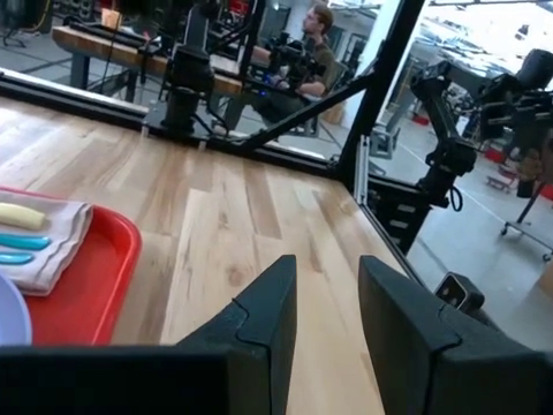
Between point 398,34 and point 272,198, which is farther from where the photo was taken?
point 398,34

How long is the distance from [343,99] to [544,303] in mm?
2826

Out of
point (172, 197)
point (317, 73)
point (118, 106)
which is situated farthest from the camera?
point (317, 73)

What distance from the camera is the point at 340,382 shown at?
315mm

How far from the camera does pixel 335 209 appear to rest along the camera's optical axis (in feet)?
2.216

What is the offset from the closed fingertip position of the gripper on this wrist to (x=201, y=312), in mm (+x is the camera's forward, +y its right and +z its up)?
(235, -85, -76)

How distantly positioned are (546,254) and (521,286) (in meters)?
1.107

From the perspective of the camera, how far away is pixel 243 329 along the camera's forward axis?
0.065 meters

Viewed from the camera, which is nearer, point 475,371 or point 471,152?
point 475,371

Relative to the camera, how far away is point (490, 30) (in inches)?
169.05

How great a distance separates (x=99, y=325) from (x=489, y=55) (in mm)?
5289

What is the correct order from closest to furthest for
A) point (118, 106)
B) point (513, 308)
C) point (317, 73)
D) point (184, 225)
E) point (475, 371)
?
point (475, 371) → point (184, 225) → point (118, 106) → point (317, 73) → point (513, 308)

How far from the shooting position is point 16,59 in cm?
385.7

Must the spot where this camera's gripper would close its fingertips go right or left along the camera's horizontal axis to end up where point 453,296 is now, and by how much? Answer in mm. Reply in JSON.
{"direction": "right", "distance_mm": 195}

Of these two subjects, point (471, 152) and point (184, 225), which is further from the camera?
point (471, 152)

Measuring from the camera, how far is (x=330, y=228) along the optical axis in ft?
1.937

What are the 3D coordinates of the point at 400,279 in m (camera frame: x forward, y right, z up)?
(0.086, 0.029, -0.017)

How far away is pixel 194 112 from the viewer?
2.433 feet

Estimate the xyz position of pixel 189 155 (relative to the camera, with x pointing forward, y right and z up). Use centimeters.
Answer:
(69.7, -15.8, 9.6)

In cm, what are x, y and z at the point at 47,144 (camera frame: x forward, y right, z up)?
(56.1, -33.2, 9.1)

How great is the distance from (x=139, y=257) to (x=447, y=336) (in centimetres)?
37.2

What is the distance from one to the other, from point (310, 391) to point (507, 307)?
270.6cm

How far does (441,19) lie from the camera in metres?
4.501

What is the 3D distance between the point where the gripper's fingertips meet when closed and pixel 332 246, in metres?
0.437

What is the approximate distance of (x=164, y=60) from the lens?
1.588m

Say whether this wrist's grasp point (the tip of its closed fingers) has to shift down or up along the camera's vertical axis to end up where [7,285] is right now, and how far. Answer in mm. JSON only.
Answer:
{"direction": "down", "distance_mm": 32}

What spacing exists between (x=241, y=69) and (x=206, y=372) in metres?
2.058
